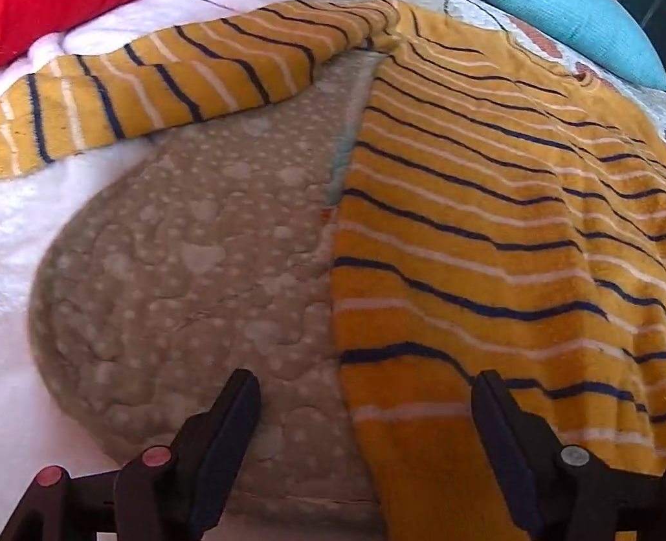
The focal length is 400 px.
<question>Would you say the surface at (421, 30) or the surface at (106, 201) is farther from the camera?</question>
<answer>The surface at (421, 30).</answer>
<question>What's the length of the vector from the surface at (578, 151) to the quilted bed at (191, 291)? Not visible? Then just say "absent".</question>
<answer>About 31.8 cm.</answer>
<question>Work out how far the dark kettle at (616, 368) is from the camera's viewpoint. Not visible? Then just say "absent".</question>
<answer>absent</answer>
